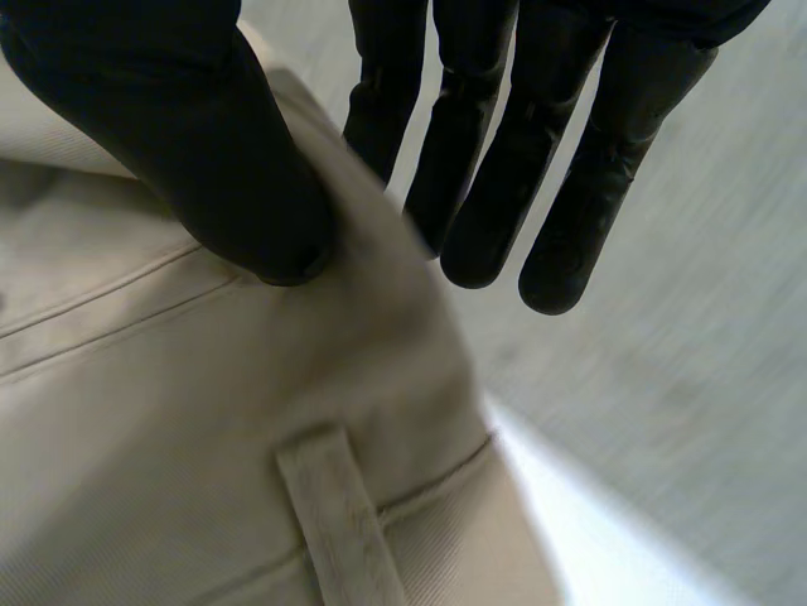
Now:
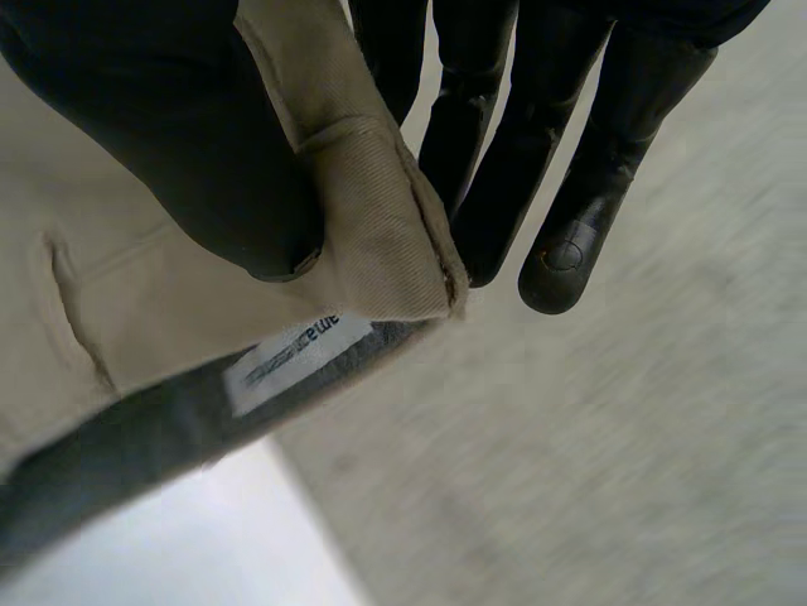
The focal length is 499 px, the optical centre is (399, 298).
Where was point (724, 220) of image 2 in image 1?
out of view
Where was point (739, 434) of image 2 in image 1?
out of view
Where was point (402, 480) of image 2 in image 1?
[575, 349]
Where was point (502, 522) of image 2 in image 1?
[691, 357]
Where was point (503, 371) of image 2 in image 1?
[650, 210]
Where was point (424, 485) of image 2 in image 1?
[598, 347]
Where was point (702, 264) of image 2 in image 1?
out of view
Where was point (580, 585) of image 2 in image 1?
[795, 392]
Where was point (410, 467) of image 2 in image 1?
[579, 335]
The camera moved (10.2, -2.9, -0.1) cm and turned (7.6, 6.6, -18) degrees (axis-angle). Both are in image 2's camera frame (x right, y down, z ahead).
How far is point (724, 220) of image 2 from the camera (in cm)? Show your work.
Same point in image 1: out of view, so can't triangulate
Estimated depth ≈ 55.6 cm
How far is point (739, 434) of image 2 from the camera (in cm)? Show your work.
Same point in image 1: out of view, so can't triangulate
Estimated depth ≈ 52.4 cm
